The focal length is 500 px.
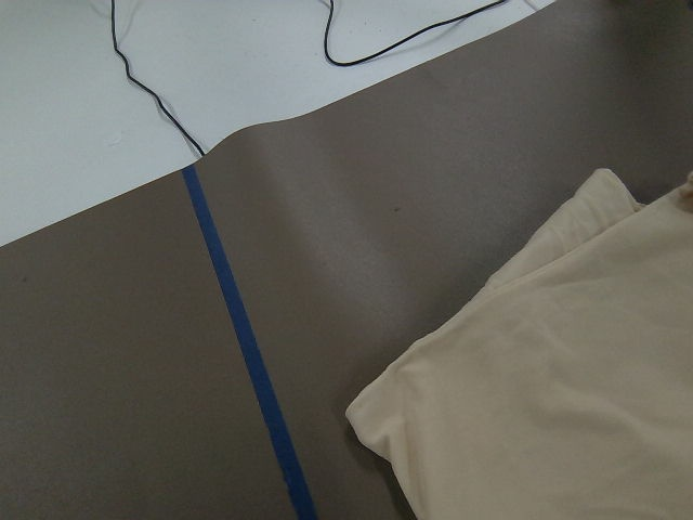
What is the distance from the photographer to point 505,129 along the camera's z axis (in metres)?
0.351

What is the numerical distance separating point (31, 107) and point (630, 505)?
729 millimetres

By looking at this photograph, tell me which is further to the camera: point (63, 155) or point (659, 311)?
point (63, 155)

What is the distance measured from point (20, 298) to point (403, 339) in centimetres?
26.5

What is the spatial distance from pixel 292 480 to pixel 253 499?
0.022 metres

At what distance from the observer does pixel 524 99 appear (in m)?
0.362

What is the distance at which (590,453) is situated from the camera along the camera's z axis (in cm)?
24.2

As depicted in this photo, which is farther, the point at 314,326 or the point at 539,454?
the point at 314,326

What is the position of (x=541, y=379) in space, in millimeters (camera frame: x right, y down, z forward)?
(101, 60, 260)

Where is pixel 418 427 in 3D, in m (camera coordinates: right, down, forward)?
(0.036, 0.084, 0.256)

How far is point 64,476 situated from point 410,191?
0.875 ft

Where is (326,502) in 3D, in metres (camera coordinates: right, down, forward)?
(-0.010, 0.119, 0.250)

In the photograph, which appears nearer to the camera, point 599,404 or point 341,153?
point 599,404

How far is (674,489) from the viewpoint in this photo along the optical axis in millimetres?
228

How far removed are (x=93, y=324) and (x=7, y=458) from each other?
0.088m

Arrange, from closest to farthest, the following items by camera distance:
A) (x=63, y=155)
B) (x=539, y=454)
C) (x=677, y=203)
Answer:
(x=539, y=454)
(x=677, y=203)
(x=63, y=155)

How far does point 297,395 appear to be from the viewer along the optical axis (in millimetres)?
280

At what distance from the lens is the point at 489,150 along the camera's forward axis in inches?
13.55

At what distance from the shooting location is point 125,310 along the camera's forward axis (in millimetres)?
327

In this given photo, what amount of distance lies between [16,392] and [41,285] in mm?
75

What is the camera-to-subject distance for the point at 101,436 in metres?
0.287

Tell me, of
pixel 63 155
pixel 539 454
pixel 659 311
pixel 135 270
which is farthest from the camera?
pixel 63 155

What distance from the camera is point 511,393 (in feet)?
0.847
